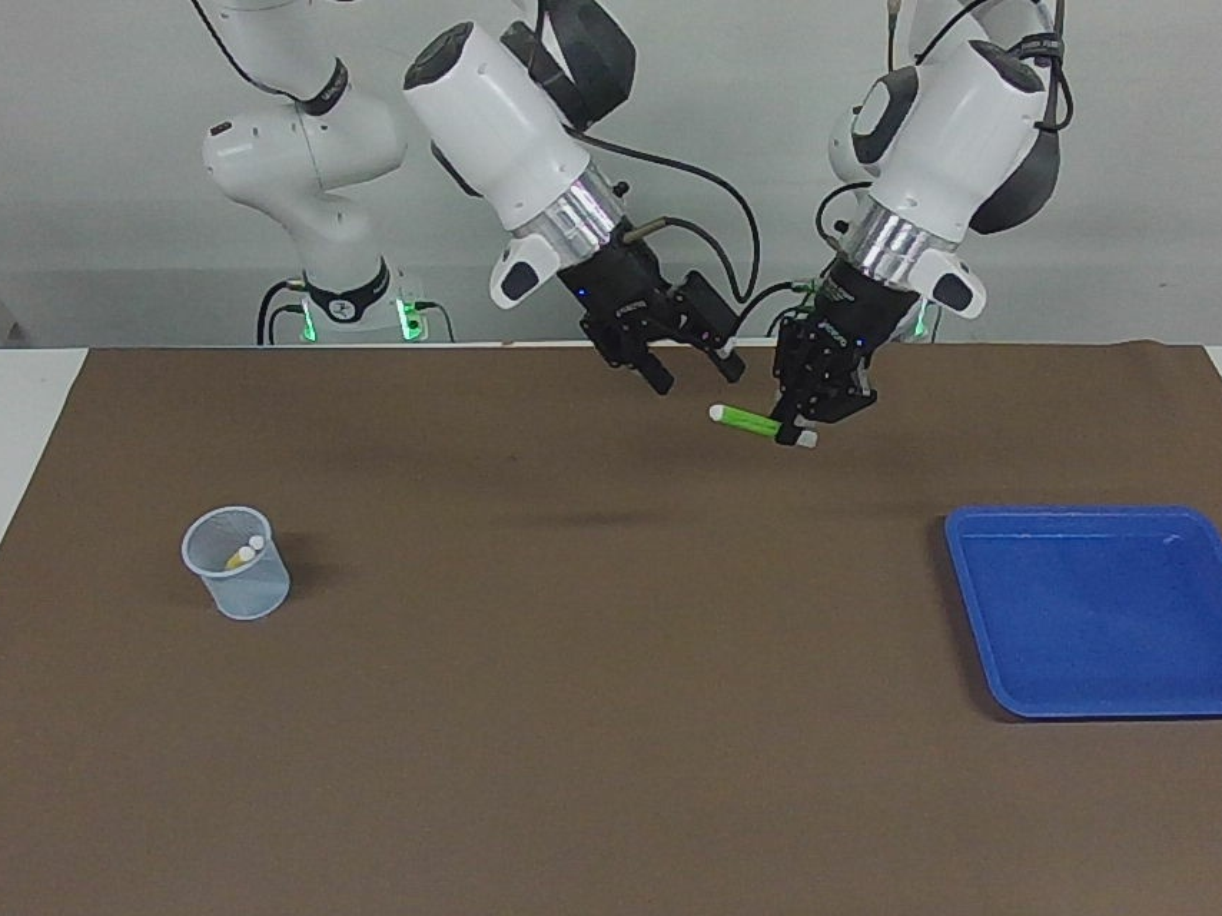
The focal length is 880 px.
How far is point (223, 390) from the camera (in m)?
1.177
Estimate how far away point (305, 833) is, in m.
0.850
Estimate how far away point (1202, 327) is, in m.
2.146
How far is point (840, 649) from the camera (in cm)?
97.4
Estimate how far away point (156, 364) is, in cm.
120.5
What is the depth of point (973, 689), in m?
0.942
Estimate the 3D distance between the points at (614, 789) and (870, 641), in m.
0.331
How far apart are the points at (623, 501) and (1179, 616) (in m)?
0.654
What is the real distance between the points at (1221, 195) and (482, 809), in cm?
194.9
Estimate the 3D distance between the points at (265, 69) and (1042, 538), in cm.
106.2
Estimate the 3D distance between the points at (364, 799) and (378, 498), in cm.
37.1
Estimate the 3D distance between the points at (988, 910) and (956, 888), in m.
0.032
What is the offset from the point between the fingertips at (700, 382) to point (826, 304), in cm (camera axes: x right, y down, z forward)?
10.2, -5.9, -5.6
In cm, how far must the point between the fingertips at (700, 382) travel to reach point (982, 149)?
29.0
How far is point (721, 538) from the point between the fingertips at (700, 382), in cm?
29.7
